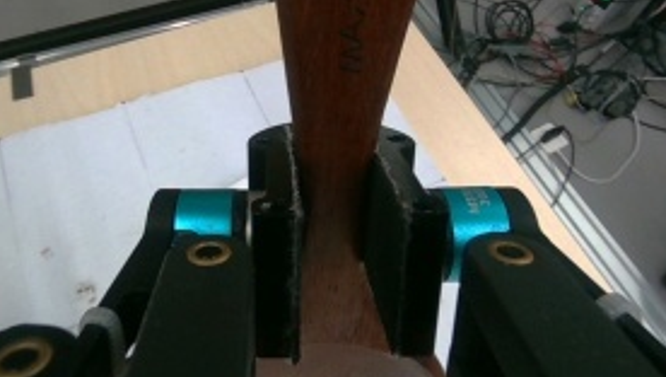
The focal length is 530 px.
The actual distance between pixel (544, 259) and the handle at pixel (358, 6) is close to 4.1 cm.
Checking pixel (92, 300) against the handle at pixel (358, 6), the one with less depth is the handle at pixel (358, 6).
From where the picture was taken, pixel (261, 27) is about 59.3 cm away.
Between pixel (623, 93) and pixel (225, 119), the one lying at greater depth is pixel (623, 93).
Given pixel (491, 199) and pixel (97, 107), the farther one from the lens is pixel (97, 107).
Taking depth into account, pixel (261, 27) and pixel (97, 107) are 20.6 cm apart.
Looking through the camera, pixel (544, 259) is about 7.1 cm away.
